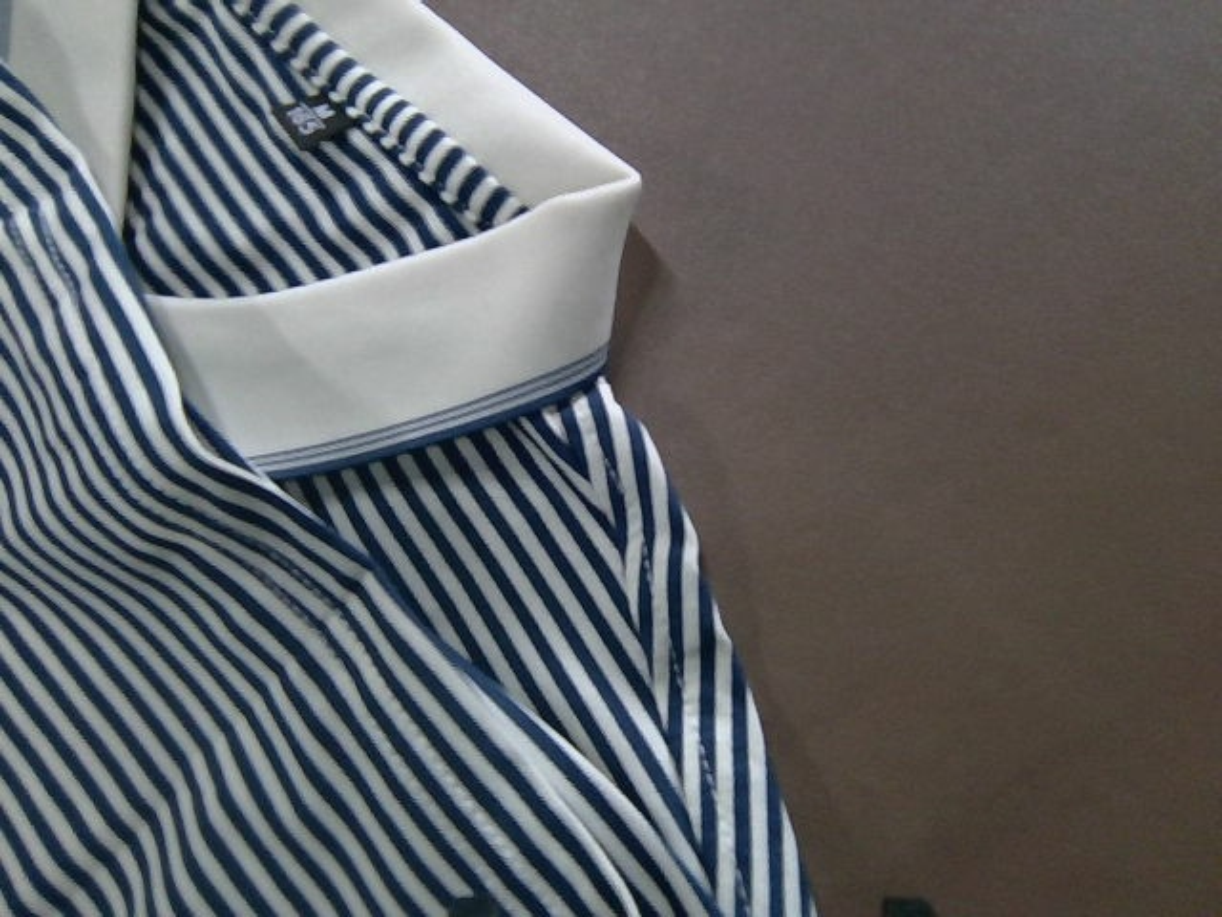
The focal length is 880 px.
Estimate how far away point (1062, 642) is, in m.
0.17
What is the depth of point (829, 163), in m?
0.19
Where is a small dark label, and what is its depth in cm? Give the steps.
Pixel: (312, 119)
Edges: (289, 133), (333, 103)
Size in the image = sqrt((333 - 289)**2 + (133 - 103)**2) = 53 px
Actual size ~ 1.2 cm
Distance from the camera = focal length * actual size / size in the image = 880 * 1.2 / 53 = 19.9 cm
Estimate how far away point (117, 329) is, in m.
0.19
